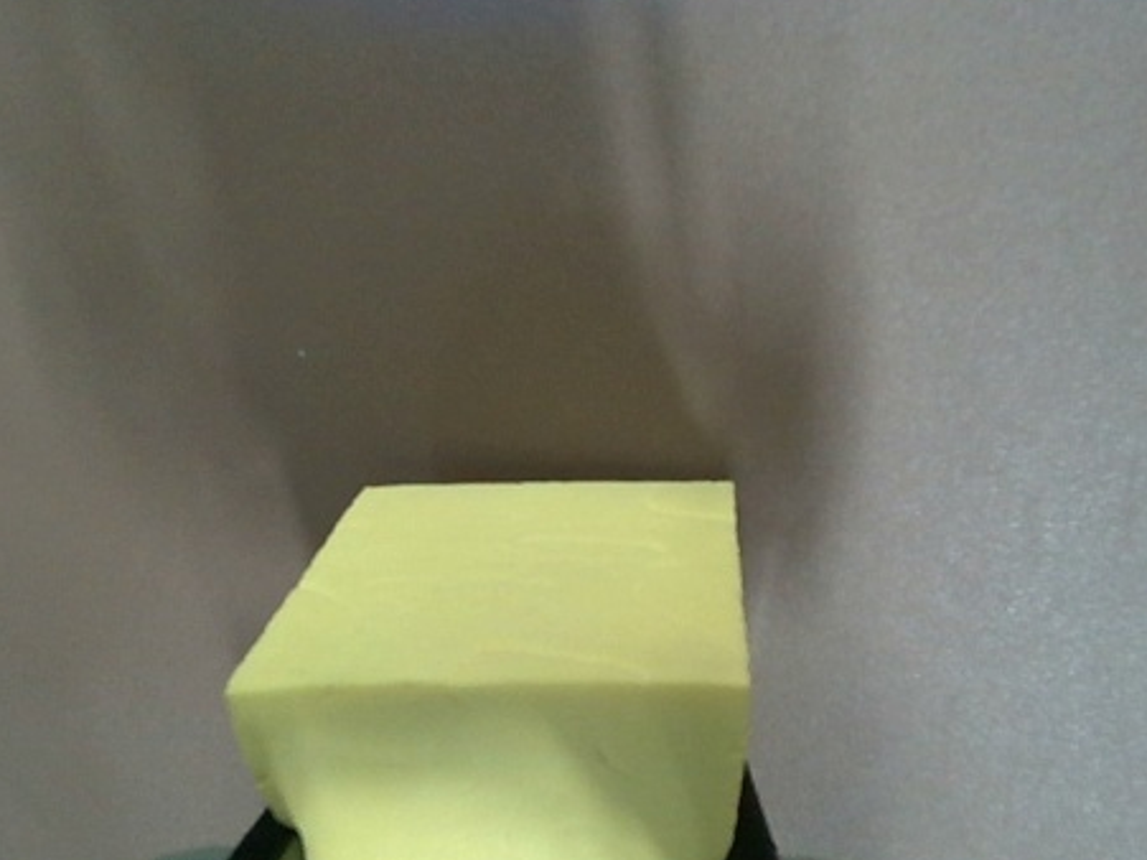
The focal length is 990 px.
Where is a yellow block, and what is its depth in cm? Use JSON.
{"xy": [492, 703], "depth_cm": 11.8}
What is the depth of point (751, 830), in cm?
13.2
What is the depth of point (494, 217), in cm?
16.0
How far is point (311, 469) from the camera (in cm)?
18.2
